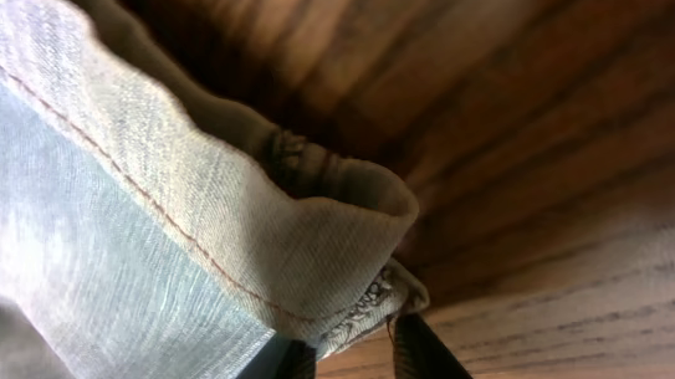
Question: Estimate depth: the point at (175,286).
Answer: approximately 0.126 meters

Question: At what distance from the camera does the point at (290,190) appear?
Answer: approximately 0.088 meters

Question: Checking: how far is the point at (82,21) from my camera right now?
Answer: approximately 0.085 meters

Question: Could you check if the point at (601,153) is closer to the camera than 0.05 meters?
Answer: no

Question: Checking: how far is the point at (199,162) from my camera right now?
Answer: approximately 0.088 meters

